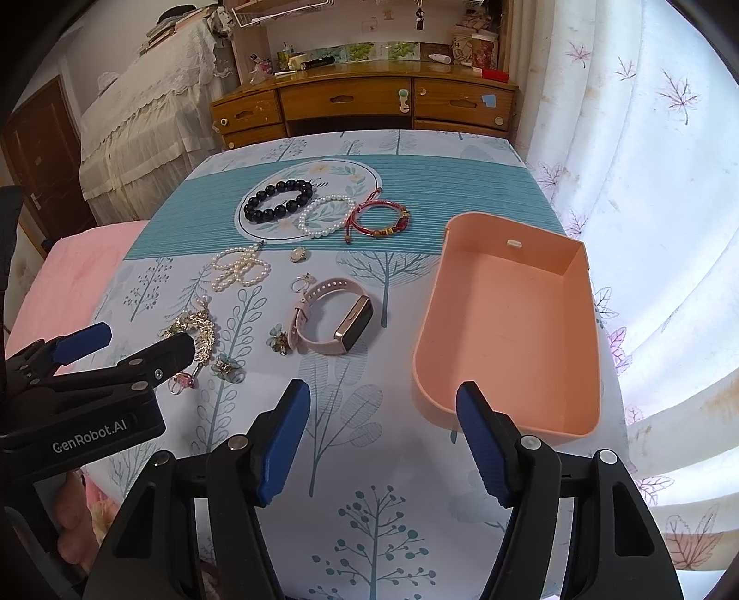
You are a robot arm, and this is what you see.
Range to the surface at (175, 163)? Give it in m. That's 0.914 m.
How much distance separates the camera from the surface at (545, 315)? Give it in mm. Its depth is about 222 mm.
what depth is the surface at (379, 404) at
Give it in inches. 7.6 in, roughly.
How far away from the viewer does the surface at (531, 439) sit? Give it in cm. Estimated at 7.1 cm.
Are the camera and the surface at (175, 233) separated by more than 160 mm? yes
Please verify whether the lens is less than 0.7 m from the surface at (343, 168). yes
